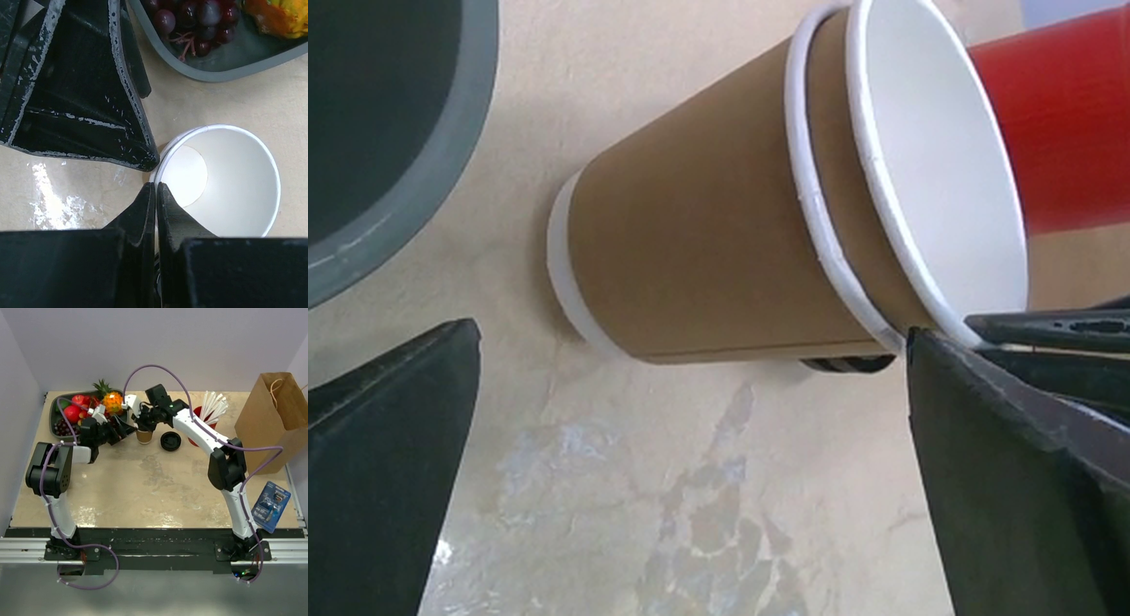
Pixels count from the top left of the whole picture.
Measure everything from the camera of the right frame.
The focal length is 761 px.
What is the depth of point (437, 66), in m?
0.138
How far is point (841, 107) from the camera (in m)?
0.142
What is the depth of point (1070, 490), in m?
0.079
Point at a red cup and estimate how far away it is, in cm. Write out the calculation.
Position in the image: (1088, 117)
Edges: (1073, 21), (1118, 221)
Size in pixels = √((1118 − 1073)² + (221 − 21)²) = 205 px
Real size ≈ 9.8 cm
Distance from the camera = focal length × real size / size in pixels = 761 × 9.8 / 205 = 36.4 cm
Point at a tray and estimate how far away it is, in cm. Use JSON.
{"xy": [456, 20], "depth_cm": 13.9}
